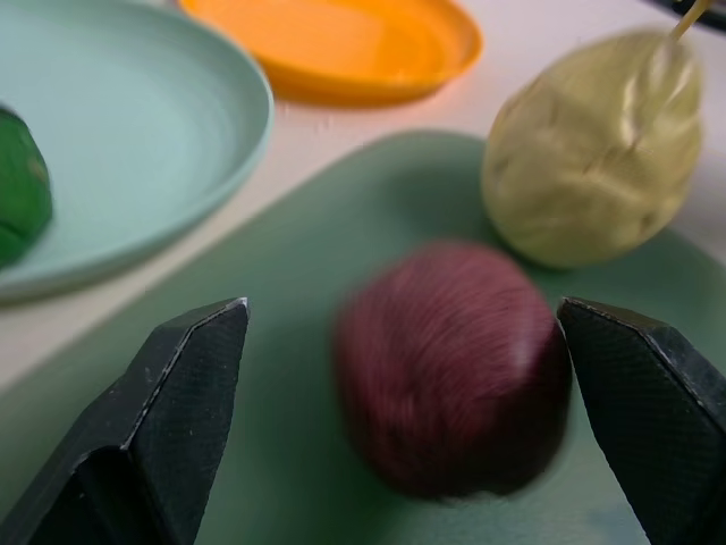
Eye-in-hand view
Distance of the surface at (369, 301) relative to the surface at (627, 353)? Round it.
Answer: 5 centimetres
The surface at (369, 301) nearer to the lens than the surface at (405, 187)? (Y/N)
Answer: Y
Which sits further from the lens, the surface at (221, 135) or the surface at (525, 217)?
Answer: The surface at (221, 135)
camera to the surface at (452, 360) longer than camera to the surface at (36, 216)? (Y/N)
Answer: N
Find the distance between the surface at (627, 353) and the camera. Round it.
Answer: 8 centimetres
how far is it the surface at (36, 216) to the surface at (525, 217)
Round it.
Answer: 16 centimetres
